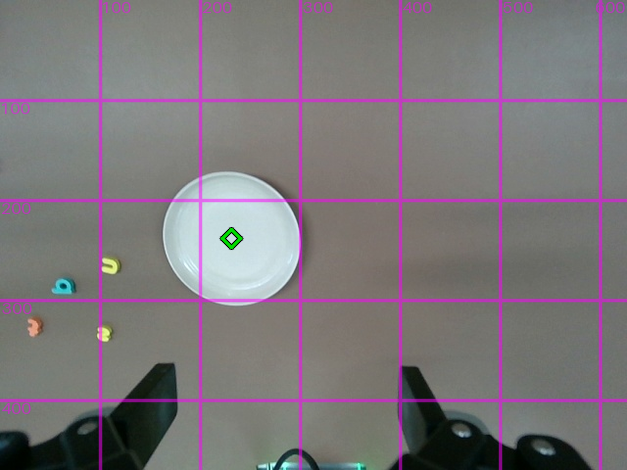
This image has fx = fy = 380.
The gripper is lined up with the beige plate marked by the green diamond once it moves 11.0 centimeters to the left and 1.1 centimeters up.
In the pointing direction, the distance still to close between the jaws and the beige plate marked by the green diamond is 40.4 centimeters.
